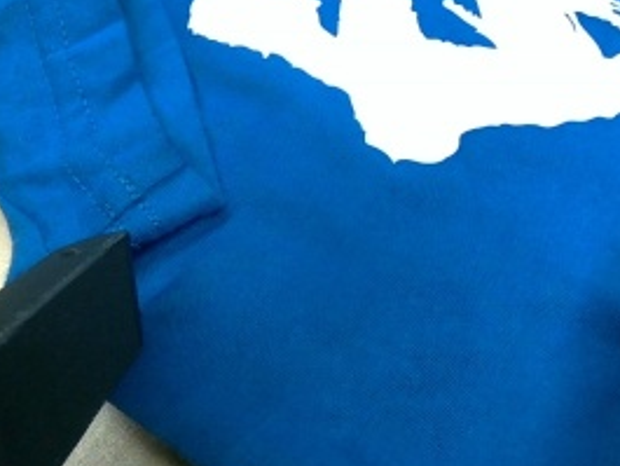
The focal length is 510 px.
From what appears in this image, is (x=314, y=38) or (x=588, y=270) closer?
(x=588, y=270)

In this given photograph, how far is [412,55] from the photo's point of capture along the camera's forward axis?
12.3cm

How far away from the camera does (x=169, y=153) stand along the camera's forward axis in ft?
0.362

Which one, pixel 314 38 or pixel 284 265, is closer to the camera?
pixel 284 265

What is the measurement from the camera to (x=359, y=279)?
0.099 metres

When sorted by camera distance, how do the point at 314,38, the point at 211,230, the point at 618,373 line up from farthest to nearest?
the point at 314,38 > the point at 211,230 > the point at 618,373

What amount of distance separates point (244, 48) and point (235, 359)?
7.5cm

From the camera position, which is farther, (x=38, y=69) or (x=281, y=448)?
(x=38, y=69)

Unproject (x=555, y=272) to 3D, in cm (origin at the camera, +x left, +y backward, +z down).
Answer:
(-4.9, -9.8, 0.8)

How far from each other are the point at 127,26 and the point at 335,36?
0.050m

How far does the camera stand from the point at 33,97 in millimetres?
114

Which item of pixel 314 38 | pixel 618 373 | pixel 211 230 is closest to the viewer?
pixel 618 373

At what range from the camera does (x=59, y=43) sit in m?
0.116

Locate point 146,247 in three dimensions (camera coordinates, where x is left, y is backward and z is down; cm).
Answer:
(3.3, -10.4, 0.3)

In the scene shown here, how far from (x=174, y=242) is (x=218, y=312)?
1.8 cm

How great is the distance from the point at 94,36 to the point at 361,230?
0.247 ft

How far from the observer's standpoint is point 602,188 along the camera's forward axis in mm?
105

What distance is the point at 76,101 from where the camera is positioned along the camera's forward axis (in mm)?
113

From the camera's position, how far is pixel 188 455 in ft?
0.293

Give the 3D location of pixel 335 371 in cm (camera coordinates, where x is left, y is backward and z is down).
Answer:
(-0.5, -9.2, 2.5)

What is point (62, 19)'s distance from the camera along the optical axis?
0.117 meters

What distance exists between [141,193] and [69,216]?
1.4 cm

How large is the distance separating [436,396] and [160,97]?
88 millimetres
